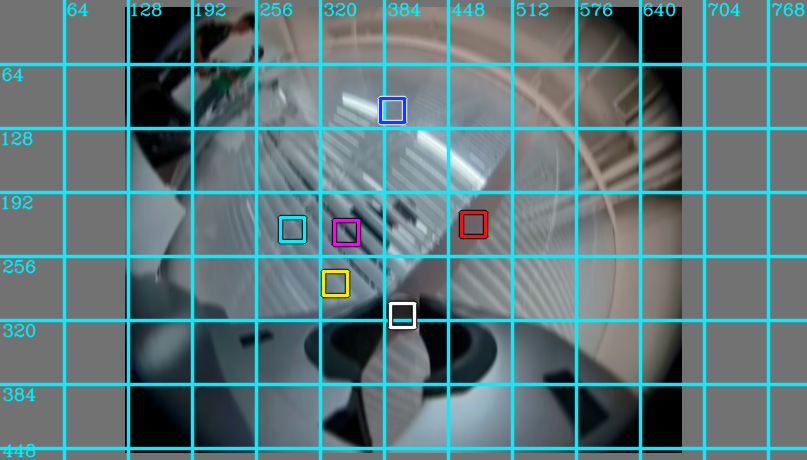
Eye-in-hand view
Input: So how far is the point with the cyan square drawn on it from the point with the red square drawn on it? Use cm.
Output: 22.7 centimetres.
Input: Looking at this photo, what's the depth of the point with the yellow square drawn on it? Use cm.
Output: 13.5 centimetres.
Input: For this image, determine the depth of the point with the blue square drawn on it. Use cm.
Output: 21.7 centimetres.
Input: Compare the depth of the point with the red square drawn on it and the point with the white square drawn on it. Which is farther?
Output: The point with the red square drawn on it.
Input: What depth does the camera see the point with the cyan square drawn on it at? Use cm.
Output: 14.6 centimetres.
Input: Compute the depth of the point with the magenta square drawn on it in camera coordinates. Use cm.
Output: 15.3 centimetres.
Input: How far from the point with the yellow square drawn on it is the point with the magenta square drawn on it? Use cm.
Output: 6.1 centimetres.
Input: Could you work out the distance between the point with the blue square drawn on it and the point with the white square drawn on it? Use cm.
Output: 33.8 centimetres.
